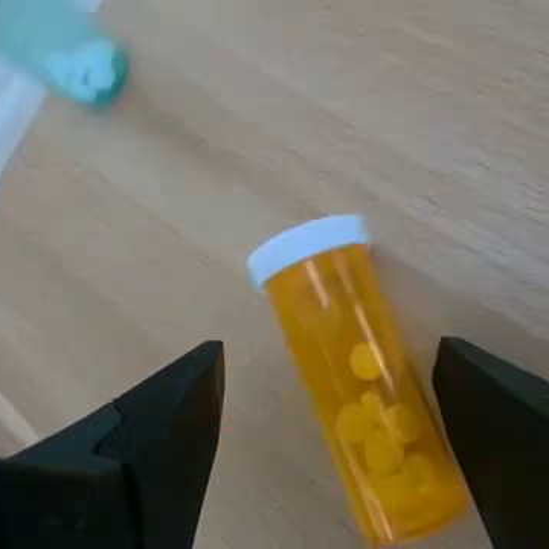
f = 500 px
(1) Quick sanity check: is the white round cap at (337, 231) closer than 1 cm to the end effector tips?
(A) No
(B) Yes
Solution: A
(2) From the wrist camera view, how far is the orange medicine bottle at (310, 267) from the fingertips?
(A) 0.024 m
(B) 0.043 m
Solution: A
